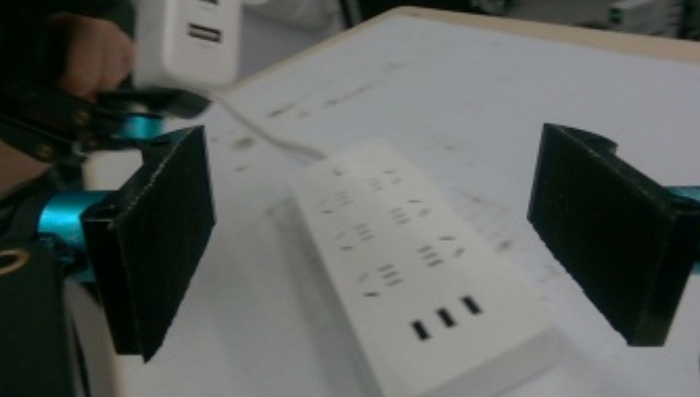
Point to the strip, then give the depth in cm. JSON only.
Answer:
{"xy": [416, 268], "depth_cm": 25.5}

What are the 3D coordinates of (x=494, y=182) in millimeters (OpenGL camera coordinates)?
(107, 12, -340)

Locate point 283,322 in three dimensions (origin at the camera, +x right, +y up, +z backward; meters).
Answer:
(-0.042, -0.078, -0.289)

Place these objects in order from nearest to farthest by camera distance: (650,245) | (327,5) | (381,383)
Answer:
(650,245) < (381,383) < (327,5)

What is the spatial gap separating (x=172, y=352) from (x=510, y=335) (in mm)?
209

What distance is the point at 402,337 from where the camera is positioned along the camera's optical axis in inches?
8.75

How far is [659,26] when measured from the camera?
5.916ft

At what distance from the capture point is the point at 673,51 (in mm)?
423

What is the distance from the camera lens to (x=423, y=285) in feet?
0.800

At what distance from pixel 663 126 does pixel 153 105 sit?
1.145ft

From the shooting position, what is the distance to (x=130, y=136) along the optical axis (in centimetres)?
17.5

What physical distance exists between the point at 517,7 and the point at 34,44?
108.95 inches

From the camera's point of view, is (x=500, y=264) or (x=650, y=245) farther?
(x=500, y=264)

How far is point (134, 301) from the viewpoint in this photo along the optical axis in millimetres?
74

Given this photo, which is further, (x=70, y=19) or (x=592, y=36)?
(x=592, y=36)

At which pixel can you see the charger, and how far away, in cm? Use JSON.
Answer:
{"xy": [191, 26], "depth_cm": 15.5}

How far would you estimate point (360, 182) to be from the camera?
0.332 meters

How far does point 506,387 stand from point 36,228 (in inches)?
8.13

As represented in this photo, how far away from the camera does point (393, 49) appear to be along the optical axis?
0.609 meters
